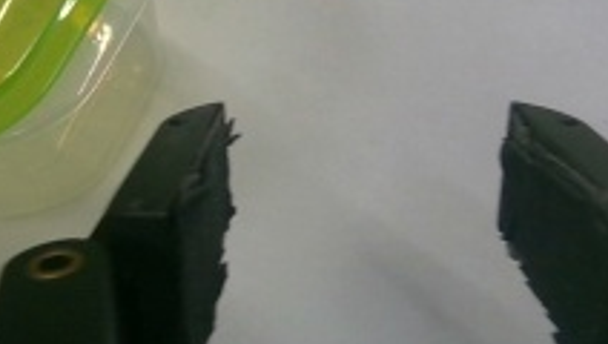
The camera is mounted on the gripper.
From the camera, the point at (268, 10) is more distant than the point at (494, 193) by 2.7 cm.
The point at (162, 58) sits 17.6 cm from the camera.
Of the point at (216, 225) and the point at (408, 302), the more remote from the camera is the point at (408, 302).
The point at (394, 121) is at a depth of 16.2 cm.
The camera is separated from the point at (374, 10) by 17.5 cm.
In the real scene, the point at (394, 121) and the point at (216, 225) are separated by 8.5 cm, point to point.
